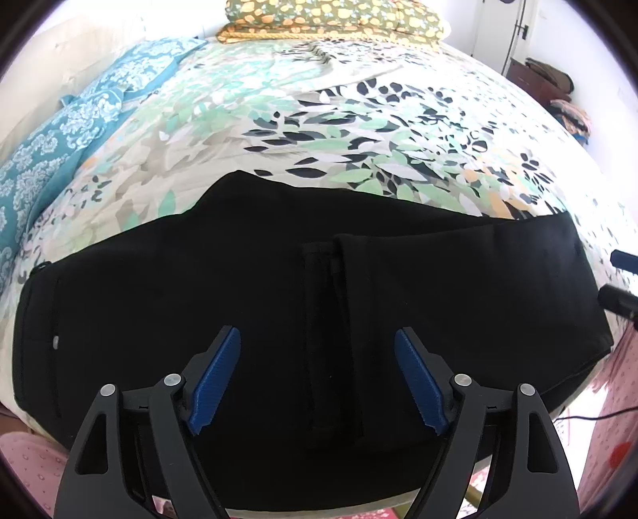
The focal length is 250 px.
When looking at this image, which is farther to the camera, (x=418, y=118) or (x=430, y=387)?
(x=418, y=118)

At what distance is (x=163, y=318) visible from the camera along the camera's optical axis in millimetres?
150

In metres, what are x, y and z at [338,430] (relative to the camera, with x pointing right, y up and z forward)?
(0.013, -0.096, 0.119)

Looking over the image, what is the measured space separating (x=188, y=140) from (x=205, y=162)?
90 millimetres

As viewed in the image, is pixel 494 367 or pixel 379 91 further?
pixel 379 91

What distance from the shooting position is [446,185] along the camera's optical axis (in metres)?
0.234

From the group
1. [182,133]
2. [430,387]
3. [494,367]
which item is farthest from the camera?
[182,133]

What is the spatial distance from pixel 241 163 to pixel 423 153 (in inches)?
8.82

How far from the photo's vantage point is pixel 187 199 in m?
0.230

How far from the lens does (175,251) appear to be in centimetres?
17.7

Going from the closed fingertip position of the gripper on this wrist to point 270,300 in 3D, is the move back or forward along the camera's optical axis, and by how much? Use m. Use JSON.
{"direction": "forward", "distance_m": 0.029}

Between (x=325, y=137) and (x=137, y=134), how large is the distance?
1.201 ft

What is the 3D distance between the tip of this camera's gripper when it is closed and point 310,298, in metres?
0.032

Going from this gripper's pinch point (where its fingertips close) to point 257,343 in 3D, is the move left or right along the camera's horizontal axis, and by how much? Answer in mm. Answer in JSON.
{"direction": "left", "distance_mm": 36}

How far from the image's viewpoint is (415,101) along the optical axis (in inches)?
14.07

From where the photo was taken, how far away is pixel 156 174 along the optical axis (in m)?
0.263

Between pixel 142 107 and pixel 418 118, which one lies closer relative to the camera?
pixel 418 118

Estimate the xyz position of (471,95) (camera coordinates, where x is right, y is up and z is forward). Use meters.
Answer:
(0.378, 0.411, 0.404)

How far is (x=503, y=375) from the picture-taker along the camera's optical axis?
12.6 centimetres

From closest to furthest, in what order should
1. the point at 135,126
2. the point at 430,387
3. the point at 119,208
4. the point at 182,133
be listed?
the point at 430,387 → the point at 119,208 → the point at 182,133 → the point at 135,126

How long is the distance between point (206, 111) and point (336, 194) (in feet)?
1.092

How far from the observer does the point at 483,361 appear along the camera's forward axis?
13.3 cm

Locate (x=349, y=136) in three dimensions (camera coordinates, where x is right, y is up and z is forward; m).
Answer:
(0.044, 0.165, 0.288)

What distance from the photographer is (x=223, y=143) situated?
0.288 m

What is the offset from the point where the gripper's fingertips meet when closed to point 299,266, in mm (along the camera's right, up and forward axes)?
(-11, 33, 42)

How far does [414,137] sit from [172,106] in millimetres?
473

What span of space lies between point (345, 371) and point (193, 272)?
128mm
